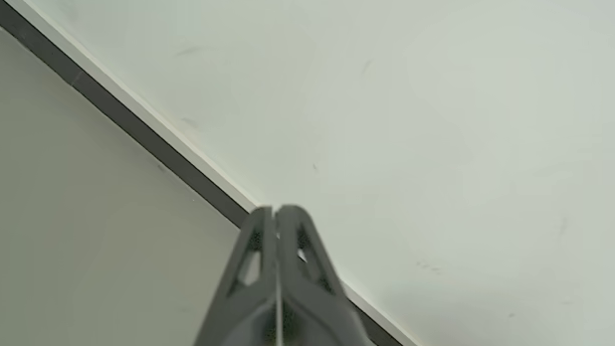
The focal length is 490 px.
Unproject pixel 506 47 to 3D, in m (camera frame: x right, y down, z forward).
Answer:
(0.273, -0.174, 0.699)

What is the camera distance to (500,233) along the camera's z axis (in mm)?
860

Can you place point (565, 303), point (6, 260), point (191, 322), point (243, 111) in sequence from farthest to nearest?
1. point (565, 303)
2. point (243, 111)
3. point (191, 322)
4. point (6, 260)

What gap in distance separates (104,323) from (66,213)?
0.164m

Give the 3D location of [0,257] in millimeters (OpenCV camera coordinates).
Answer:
(-359, 99, 534)

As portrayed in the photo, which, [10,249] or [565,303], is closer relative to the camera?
[10,249]

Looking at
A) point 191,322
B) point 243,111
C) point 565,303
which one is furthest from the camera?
point 565,303

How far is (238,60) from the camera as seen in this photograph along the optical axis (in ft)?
2.434

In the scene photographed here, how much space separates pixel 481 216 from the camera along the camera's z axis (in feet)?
2.769

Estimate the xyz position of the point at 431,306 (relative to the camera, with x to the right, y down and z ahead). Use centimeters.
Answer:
(23.9, 26.2, 96.2)

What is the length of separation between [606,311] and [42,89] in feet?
3.472

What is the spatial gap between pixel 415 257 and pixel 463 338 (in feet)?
0.775

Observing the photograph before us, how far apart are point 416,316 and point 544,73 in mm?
519

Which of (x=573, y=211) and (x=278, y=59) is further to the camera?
(x=573, y=211)

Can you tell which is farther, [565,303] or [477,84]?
[565,303]

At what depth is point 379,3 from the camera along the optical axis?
26.88 inches

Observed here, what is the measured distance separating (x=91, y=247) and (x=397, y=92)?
19.48 inches

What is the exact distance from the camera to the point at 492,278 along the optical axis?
35.92 inches

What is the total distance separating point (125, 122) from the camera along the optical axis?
2.646 ft

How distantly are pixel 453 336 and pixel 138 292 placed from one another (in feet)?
2.139

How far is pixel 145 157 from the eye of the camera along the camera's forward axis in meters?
0.821

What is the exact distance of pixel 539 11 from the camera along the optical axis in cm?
67.1

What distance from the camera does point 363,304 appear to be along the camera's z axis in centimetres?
96.1
